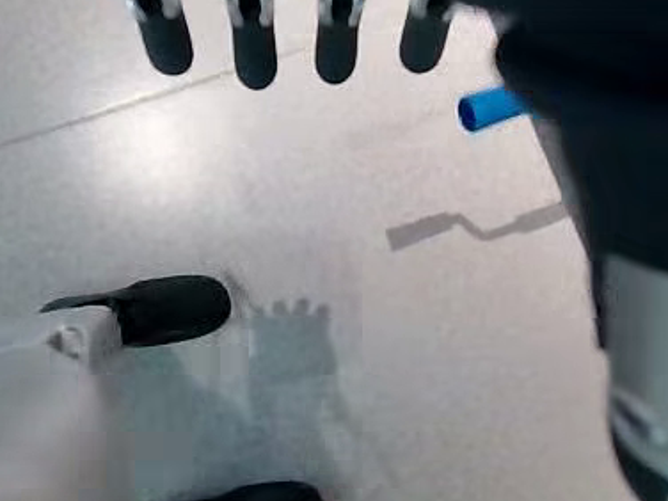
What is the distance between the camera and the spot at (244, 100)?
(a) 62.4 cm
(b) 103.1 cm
(a)
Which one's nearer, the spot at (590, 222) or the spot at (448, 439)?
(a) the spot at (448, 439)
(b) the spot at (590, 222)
(b)
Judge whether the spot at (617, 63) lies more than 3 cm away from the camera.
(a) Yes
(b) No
(a)
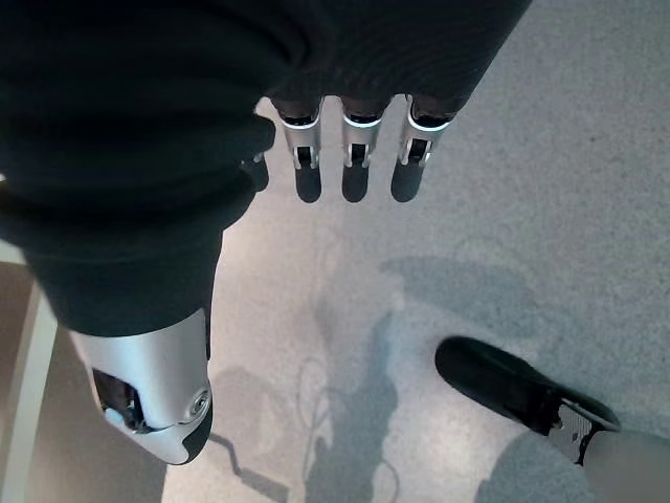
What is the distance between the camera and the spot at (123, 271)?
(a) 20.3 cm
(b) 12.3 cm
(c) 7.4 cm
(c)
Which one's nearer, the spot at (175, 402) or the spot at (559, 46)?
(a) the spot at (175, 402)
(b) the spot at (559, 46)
(a)
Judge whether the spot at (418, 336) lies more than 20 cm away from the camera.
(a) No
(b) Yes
(b)
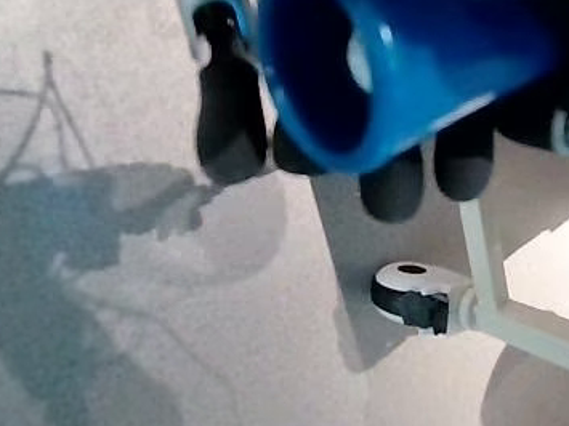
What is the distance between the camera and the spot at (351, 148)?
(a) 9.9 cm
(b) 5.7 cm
(a)
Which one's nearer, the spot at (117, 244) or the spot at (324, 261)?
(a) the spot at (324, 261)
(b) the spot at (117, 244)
(b)
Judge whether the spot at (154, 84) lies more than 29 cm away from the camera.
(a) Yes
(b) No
(a)
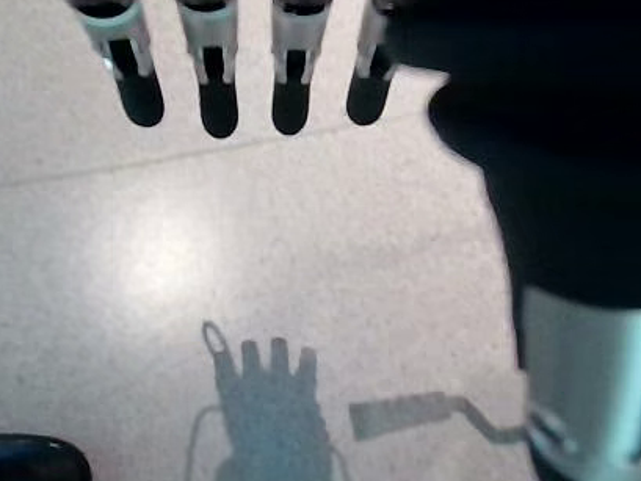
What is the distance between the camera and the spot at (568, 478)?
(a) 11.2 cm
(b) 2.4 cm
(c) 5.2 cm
(a)
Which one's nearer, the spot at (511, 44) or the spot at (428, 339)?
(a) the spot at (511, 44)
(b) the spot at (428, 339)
(a)
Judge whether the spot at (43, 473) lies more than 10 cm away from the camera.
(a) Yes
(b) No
(a)
